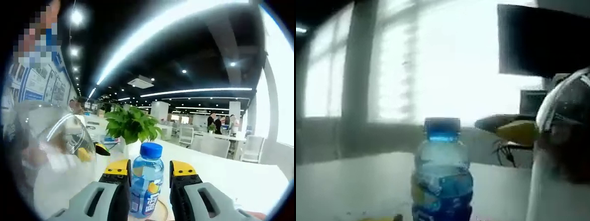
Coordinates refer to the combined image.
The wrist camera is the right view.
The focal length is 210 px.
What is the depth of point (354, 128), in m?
2.362
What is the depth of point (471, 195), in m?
0.225
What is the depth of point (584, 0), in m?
1.022
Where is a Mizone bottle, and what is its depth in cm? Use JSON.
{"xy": [443, 201], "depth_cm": 20.5}
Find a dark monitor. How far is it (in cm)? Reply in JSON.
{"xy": [549, 43], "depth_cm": 91.9}
